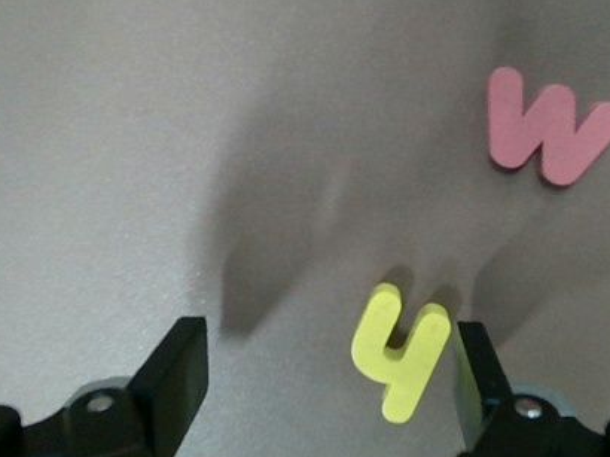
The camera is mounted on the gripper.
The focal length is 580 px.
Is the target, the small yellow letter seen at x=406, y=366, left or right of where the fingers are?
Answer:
Right
